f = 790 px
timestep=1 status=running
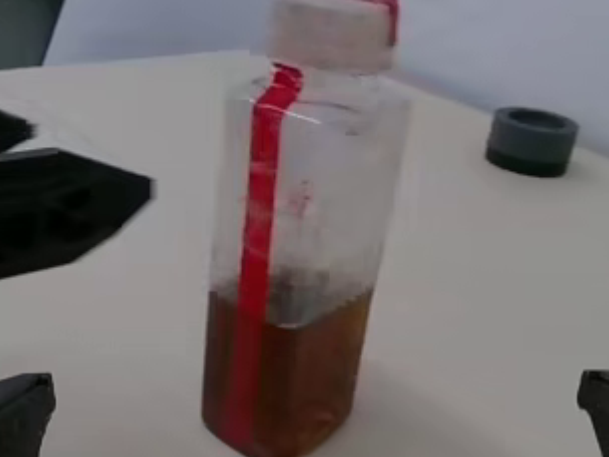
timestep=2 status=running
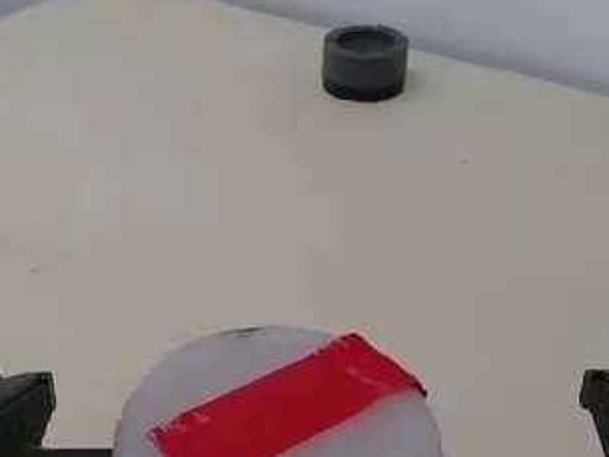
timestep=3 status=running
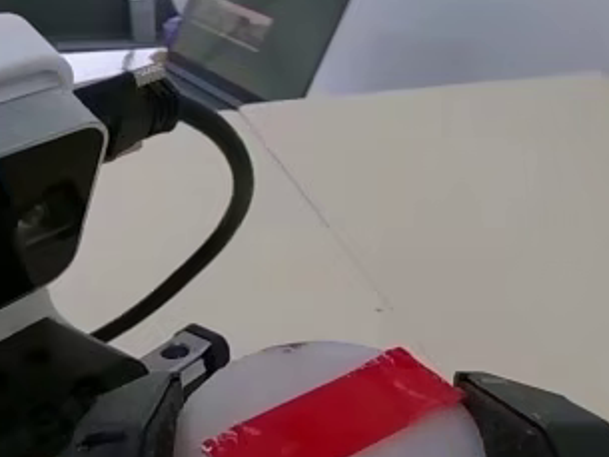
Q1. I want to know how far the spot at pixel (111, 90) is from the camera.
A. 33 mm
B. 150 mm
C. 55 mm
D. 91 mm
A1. B.

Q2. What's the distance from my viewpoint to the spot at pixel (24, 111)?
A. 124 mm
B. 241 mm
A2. A.

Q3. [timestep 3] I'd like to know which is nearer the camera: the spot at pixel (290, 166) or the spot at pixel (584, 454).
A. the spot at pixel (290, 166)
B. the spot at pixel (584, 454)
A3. B.

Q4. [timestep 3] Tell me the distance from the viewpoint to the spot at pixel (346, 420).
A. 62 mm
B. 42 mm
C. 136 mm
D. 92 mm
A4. D.

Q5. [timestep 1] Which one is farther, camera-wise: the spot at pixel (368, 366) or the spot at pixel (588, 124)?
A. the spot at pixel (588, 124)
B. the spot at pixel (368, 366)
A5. A.

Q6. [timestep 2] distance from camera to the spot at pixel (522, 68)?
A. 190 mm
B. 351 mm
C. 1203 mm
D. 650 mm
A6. D.

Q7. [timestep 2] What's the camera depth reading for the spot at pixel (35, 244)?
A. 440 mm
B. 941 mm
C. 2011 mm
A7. A.

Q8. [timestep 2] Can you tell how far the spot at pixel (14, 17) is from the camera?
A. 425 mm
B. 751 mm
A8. B.

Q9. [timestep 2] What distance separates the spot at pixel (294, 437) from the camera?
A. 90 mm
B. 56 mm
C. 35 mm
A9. A.

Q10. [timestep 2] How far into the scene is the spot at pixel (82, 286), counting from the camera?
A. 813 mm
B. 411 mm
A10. B.

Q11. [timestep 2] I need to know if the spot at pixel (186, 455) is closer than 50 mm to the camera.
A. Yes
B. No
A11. B.

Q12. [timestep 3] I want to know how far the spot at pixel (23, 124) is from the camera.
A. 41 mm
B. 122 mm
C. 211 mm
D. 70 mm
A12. B.

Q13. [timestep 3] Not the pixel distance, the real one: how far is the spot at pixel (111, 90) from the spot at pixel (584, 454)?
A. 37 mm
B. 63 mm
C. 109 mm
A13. C.

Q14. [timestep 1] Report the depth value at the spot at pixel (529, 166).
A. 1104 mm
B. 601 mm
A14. B.

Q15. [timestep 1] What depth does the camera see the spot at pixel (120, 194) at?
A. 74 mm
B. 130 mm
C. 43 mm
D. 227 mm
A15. D.

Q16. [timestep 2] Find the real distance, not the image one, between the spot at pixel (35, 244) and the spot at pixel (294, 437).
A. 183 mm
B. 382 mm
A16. B.

